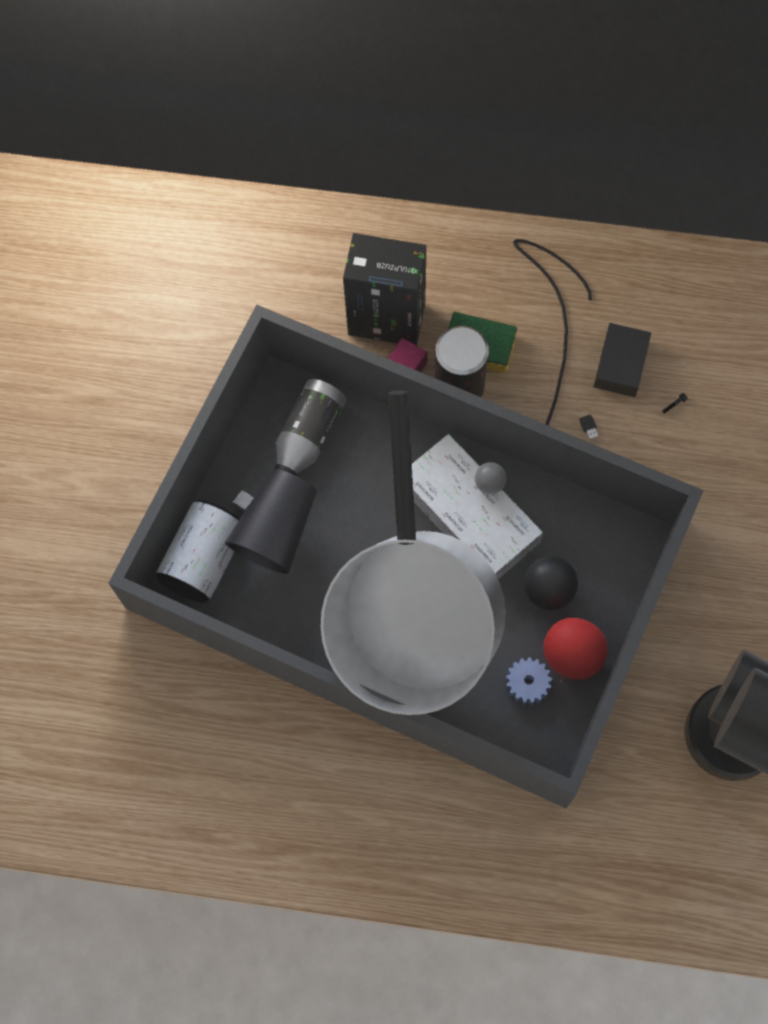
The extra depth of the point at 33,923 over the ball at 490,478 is 0.83 metres.
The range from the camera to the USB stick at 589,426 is 2.01 metres.
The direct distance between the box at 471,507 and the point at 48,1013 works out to 1.35 metres.
